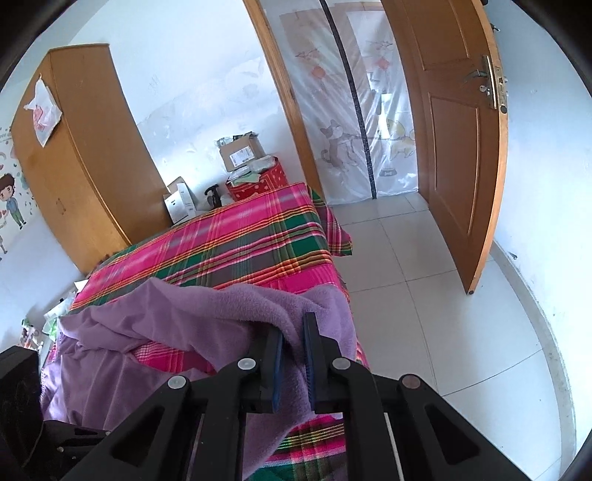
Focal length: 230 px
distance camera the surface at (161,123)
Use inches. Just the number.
42.6
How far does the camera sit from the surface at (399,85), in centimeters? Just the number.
109.1
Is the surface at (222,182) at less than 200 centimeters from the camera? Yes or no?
yes
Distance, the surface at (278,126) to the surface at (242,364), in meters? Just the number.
1.334
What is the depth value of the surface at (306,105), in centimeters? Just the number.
126.0
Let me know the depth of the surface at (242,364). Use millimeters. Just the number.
79
